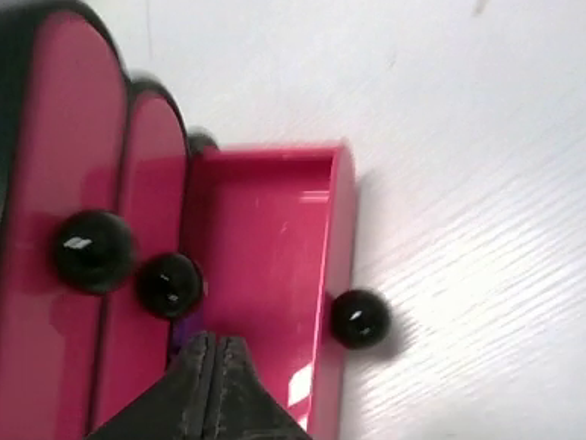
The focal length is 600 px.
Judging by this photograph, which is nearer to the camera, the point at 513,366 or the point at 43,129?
the point at 43,129

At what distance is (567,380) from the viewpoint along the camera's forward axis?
284mm

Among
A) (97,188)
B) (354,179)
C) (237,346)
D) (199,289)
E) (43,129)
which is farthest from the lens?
(354,179)

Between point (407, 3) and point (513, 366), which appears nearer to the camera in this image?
point (513, 366)

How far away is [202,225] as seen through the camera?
1.125 ft

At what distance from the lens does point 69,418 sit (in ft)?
0.663

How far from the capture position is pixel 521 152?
324mm

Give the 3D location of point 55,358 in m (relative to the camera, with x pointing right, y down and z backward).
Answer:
(-0.082, 0.048, -0.196)

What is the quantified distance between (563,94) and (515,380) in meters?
0.149

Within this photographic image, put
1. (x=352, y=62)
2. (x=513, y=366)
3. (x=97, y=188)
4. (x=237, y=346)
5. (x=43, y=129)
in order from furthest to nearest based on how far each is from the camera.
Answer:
(x=352, y=62), (x=513, y=366), (x=97, y=188), (x=43, y=129), (x=237, y=346)

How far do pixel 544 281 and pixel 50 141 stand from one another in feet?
0.773

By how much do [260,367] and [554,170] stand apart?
0.181m

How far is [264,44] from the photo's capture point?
39.0cm

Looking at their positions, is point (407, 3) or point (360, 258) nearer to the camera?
point (360, 258)

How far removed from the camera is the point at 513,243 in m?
0.311

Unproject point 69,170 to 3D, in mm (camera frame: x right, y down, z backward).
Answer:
(-78, -17, -205)

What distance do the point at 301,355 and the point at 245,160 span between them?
0.350 ft

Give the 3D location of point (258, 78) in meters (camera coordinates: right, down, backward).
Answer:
(-0.022, -0.088, -0.384)

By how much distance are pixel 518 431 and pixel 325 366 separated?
0.321 ft

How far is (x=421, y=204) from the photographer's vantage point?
1.084 ft

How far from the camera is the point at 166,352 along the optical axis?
0.894ft

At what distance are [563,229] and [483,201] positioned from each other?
41mm

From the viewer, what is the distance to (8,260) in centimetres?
17.7
